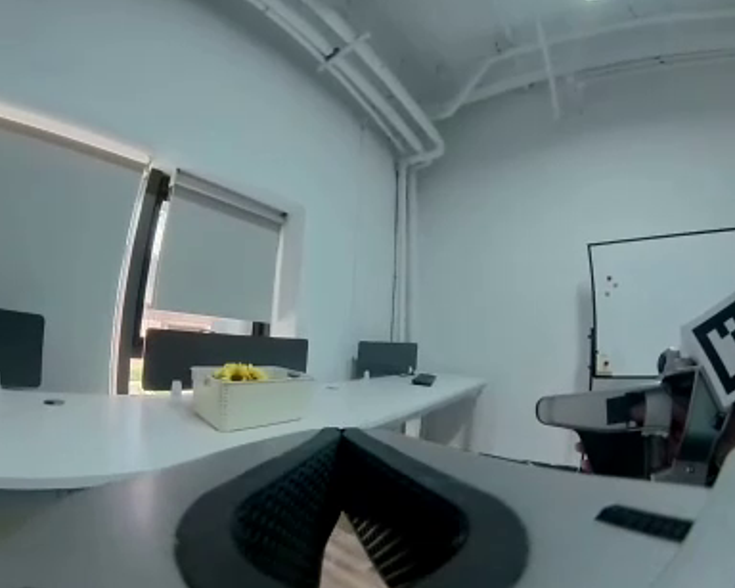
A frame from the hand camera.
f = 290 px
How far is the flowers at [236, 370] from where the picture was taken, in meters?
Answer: approx. 0.798 m
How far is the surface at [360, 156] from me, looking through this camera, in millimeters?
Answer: approx. 2145 mm
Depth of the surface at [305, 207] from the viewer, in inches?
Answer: approx. 64.2 in
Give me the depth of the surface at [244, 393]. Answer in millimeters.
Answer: approx. 720 mm
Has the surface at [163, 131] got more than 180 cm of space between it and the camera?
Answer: no
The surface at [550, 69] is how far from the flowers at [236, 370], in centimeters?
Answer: approx. 283.1 cm
